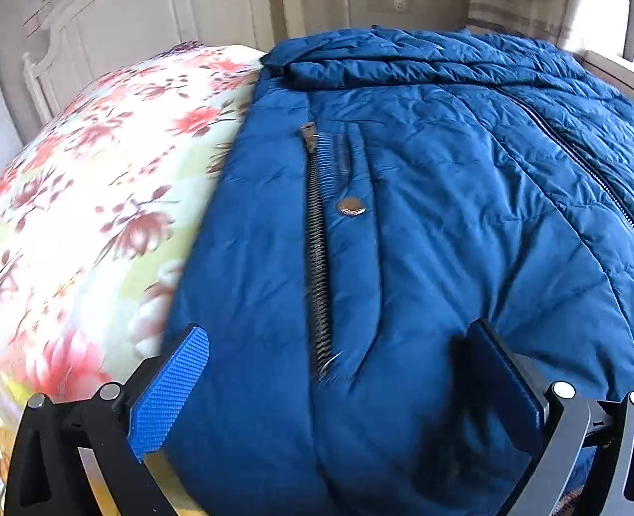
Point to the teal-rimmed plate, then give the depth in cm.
not in the image
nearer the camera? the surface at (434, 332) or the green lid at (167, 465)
not visible
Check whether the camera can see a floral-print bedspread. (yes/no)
yes
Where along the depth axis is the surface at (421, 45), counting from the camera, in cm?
27.3
